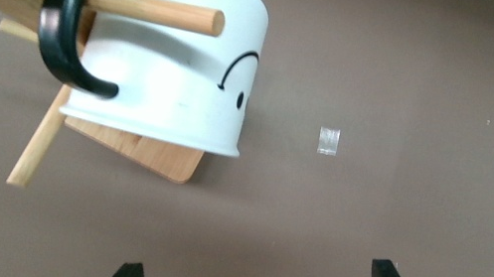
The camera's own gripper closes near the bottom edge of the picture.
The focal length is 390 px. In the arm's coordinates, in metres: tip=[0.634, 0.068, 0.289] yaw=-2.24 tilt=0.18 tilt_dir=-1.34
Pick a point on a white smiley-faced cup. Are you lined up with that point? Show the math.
White smiley-faced cup: at (178, 71)
Spot straight below the gripper: (248, 190)
Offset right in the image ≈ -0.035 m
Offset up in the image ≈ 0.087 m
Image right, in the arm's axes = (cos(yaw), sin(yaw)) = (cos(-2.24), sin(-2.24)) = (-0.620, -0.784)
Image up, in the arm's axes = (-sin(yaw), cos(yaw)) = (0.784, -0.620)
Move = offset right × image right + offset up × image up = -0.035 × (-0.620, -0.784) + 0.087 × (0.784, -0.620) = (0.090, -0.026) m
New position = tip + move = (0.634, 0.068) + (0.090, -0.026) = (0.724, 0.042) m
Distance to move = √(0.090² + (-0.026)²) = 0.094 m
Lined up (within 0.02 m)? 0.094 ≥ 0.02, so no
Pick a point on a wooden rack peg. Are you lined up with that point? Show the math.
Wooden rack peg: at (153, 9)
Spot straight below the gripper: (248, 190)
Offset right in the image ≈ -0.038 m
Offset up in the image ≈ 0.103 m
Image right, in the arm's axes = (cos(yaw), sin(yaw)) = (cos(-2.24), sin(-2.24)) = (-0.620, -0.784)
Image up, in the arm's axes = (-sin(yaw), cos(yaw)) = (0.784, -0.620)
Move = offset right × image right + offset up × image up = -0.038 × (-0.620, -0.784) + 0.103 × (0.784, -0.620) = (0.104, -0.034) m
New position = tip + move = (0.634, 0.068) + (0.104, -0.034) = (0.738, 0.034) m
Distance to move = √(0.104² + (-0.034)²) = 0.109 m
Lined up (within 0.02 m)? 0.109 ≥ 0.02, so no
